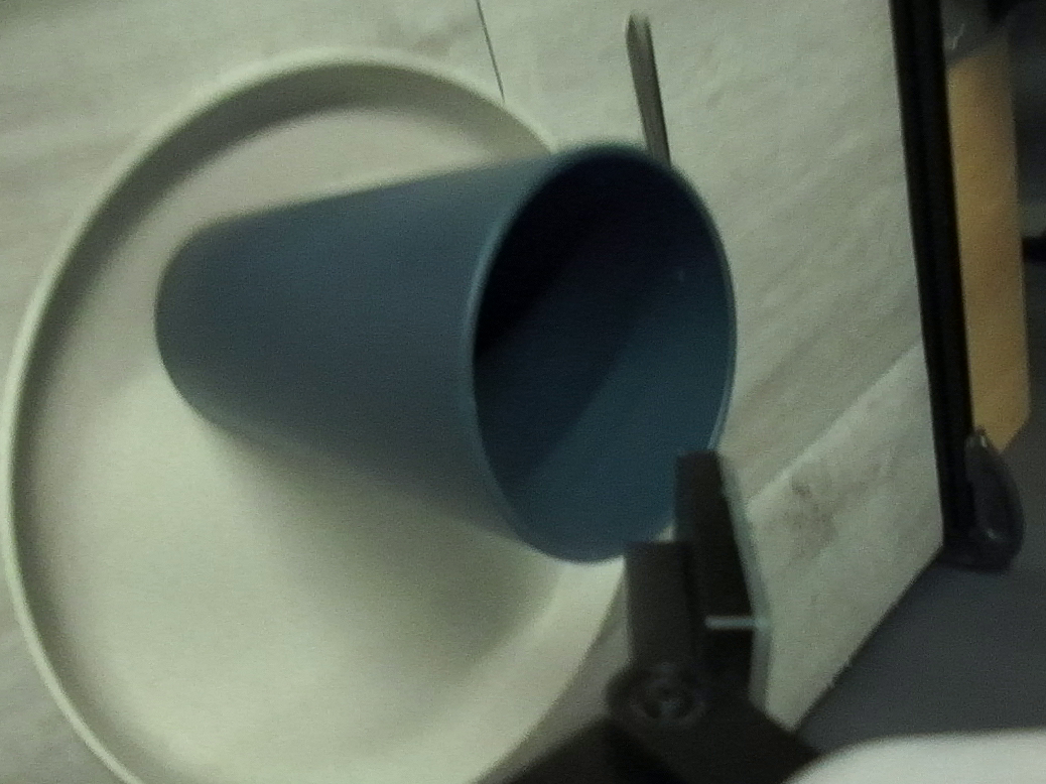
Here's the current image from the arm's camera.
| the blue cup measured width (cm) | 7.8 |
| further back: the plate or the blue cup | plate |
| est. distance the blue cup near column 461, row 328 to the plate near column 312, row 645 (cm) | 19.3 |
